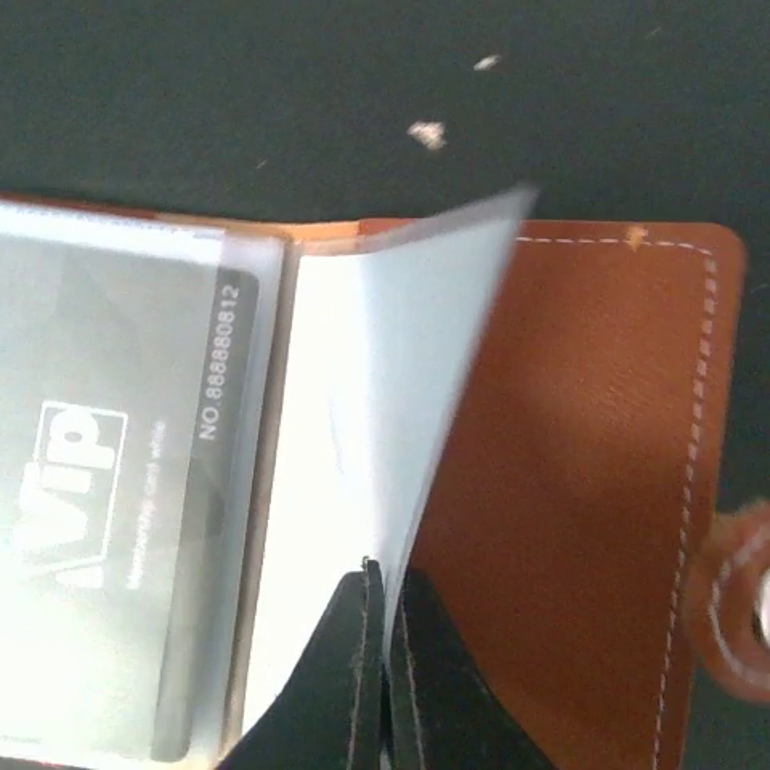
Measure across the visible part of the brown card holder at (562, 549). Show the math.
Actual span ~ 8.0 cm
Edges: (518, 248), (688, 695)
Span in the image = sqrt((688 - 518)**2 + (695 - 248)**2) = 478 px
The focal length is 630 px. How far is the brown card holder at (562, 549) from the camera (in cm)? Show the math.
Depth = focal length * actual span / span in the image = 630 * 8.0 / 478 = 10.5 cm
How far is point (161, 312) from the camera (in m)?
0.111
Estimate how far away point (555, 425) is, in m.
0.105
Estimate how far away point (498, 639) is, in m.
0.104
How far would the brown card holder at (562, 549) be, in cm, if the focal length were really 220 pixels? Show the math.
Depth = focal length * actual span / span in the image = 220 * 8.0 / 478 = 3.7 cm
